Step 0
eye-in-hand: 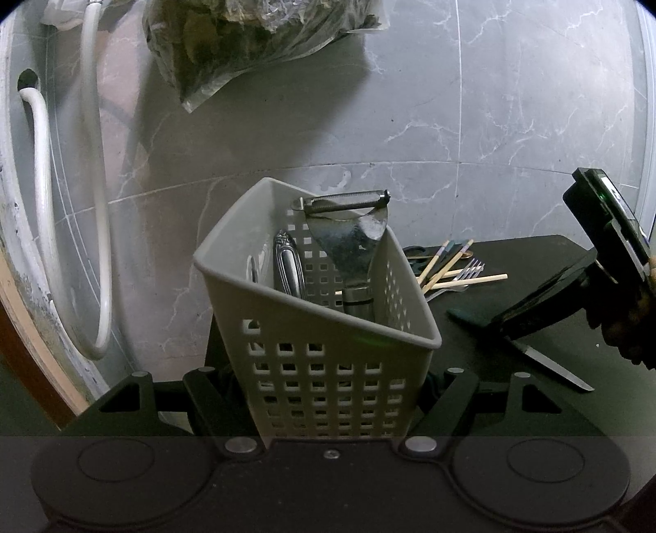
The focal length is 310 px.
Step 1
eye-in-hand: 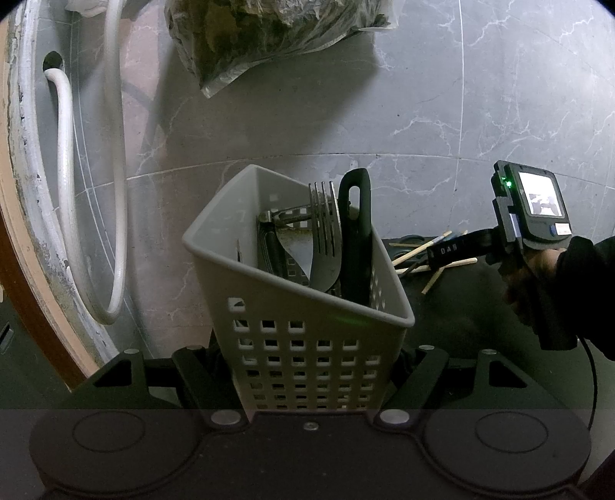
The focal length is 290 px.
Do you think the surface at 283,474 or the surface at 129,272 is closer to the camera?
The surface at 283,474.
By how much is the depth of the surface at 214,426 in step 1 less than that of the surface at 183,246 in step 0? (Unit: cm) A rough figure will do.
35 centimetres.
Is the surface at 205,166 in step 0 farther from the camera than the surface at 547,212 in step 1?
Yes.
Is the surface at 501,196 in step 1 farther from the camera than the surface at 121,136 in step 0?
No.
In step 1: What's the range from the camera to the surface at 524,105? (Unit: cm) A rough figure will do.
35 centimetres.
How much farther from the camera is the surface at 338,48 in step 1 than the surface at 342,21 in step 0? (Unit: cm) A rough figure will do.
9 centimetres.
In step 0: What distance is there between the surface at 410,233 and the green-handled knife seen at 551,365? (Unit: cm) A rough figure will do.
29 centimetres.
